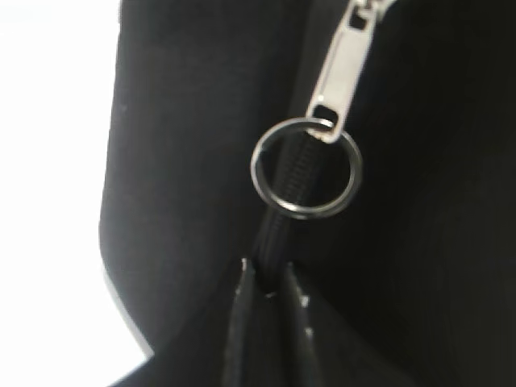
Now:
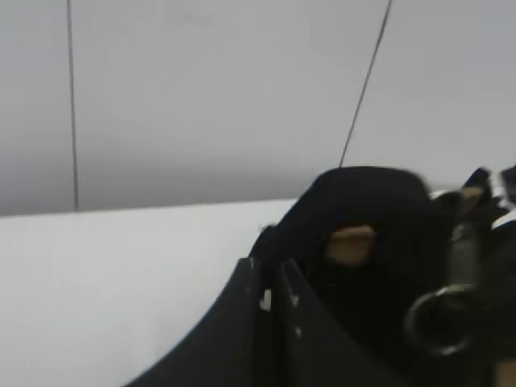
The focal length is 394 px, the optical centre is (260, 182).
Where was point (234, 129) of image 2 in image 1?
out of view
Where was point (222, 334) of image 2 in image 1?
on the gripper
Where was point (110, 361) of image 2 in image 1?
out of view
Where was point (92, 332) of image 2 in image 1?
out of view
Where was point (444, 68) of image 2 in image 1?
out of view
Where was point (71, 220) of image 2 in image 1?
out of view
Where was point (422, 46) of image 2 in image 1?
out of view
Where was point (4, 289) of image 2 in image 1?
out of view
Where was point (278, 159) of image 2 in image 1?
out of view
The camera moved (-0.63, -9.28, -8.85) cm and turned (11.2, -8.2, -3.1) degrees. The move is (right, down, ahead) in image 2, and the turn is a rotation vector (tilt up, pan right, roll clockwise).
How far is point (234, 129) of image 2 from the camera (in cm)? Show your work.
In image 1: out of view, so can't triangulate
Depth by eye ≈ 53.9 cm
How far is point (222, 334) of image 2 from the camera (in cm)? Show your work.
In image 1: it moves with the camera, so can't triangulate
Depth by eye ≈ 7.7 cm
